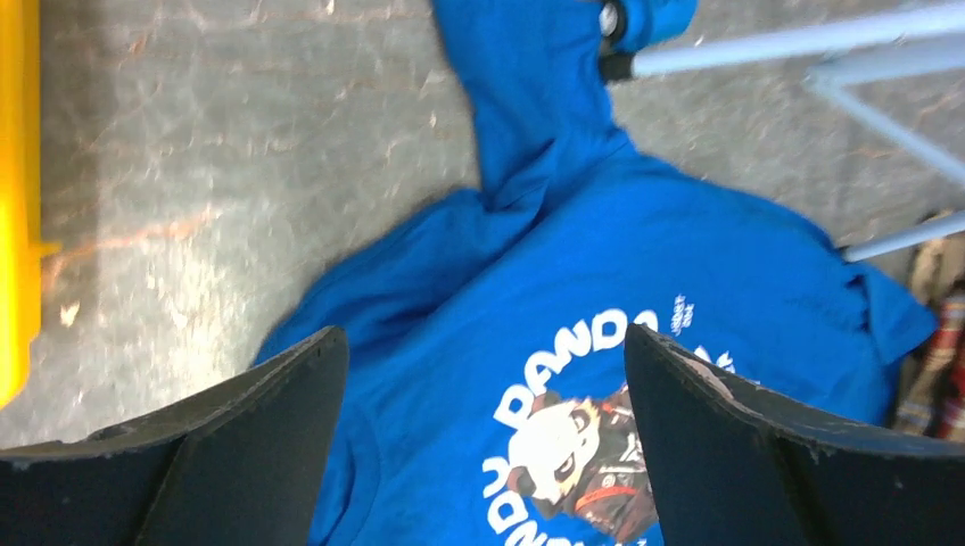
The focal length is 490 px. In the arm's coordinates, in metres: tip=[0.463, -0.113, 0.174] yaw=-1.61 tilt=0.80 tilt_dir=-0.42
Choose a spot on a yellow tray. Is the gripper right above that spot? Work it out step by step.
Yellow tray: at (22, 247)
Spot straight below the gripper: (391, 270)
Offset right in the picture ≈ -0.151 m
Offset up in the picture ≈ 0.023 m
Picture right, in the arm's axes = (cos(yaw), sin(yaw)) = (cos(-1.61), sin(-1.61)) = (-0.039, -0.999)
Picture up, in the arm's axes = (-sin(yaw), cos(yaw)) = (0.999, -0.039)
Move = offset right × picture right + offset up × picture up = -0.151 × (-0.039, -0.999) + 0.023 × (0.999, -0.039) = (0.029, 0.150) m
Goal = tip + move = (0.463, -0.113) + (0.029, 0.150) = (0.492, 0.037) m
Length of the move = √(0.029² + 0.150²) = 0.153 m
Lined up (within 0.02 m)? 0.153 ≥ 0.02, so no
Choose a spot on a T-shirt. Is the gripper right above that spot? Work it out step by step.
T-shirt: at (484, 306)
Spot straight below the gripper: (391, 270)
Offset right in the picture ≈ 0.056 m
Offset up in the picture ≈ -0.026 m
Picture right, in the arm's axes = (cos(yaw), sin(yaw)) = (cos(-1.61), sin(-1.61)) = (-0.039, -0.999)
Picture up, in the arm's axes = (-sin(yaw), cos(yaw)) = (0.999, -0.039)
Move = offset right × picture right + offset up × picture up = 0.056 × (-0.039, -0.999) + (-0.026) × (0.999, -0.039) = (-0.028, -0.055) m
Goal = tip + move = (0.463, -0.113) + (-0.028, -0.055) = (0.435, -0.168) m
Length of the move = √((-0.028)² + (-0.055)²) = 0.062 m
Lined up (within 0.02 m)? 0.062 ≥ 0.02, so no
